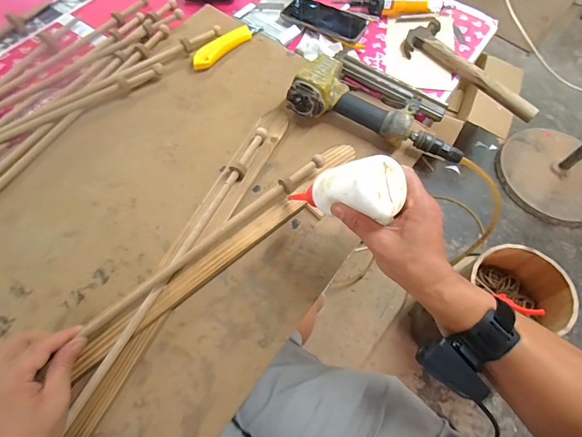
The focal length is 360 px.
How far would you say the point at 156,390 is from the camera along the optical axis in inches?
16.33

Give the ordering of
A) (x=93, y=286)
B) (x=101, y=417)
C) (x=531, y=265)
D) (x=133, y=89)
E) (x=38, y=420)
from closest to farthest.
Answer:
(x=38, y=420) < (x=101, y=417) < (x=93, y=286) < (x=133, y=89) < (x=531, y=265)

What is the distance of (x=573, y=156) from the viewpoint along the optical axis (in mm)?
1140

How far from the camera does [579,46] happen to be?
147.1cm

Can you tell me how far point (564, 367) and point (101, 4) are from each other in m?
0.924

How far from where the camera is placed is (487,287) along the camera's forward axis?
2.736 ft

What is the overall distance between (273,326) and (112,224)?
0.265 meters

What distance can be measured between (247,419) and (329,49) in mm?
604

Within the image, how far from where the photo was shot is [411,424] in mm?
421

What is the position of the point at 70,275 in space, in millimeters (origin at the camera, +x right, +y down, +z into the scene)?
(-287, 75, 469)

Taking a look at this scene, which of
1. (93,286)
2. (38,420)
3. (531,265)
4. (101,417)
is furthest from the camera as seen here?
(531,265)

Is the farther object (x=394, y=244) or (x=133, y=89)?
(x=133, y=89)

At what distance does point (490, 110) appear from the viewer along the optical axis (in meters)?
1.135

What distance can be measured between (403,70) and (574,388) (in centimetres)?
54.7

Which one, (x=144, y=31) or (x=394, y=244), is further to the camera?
(x=144, y=31)

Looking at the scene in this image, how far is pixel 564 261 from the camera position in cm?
111.3

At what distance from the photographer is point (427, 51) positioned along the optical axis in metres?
0.656

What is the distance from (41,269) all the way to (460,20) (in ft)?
2.748

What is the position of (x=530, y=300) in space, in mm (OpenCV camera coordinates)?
(563, 192, 825)

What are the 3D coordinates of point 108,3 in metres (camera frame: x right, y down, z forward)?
(-0.362, -0.427, 0.719)

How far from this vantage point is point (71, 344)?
0.380 m

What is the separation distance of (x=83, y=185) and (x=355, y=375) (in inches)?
18.47

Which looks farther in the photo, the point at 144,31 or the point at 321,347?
the point at 321,347
